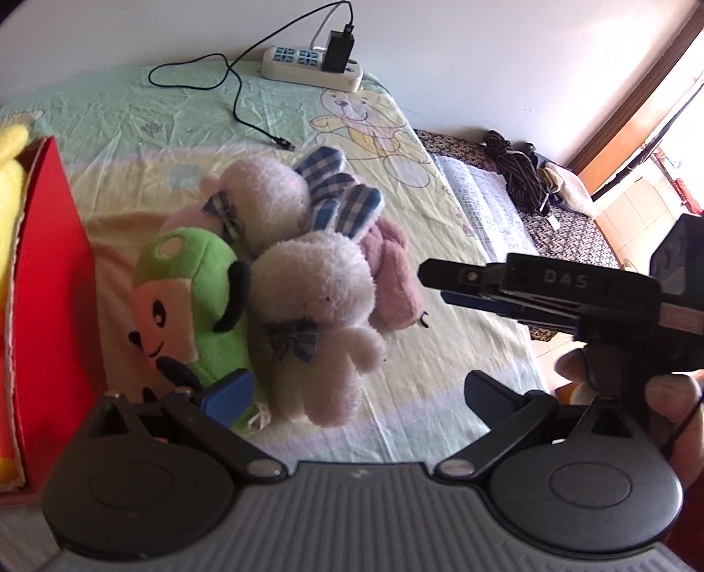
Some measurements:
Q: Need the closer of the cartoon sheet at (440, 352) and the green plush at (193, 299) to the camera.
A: The green plush is closer.
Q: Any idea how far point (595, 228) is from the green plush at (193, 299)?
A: About 1214mm apart.
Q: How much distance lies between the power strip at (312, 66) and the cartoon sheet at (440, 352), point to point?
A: I get 460mm.
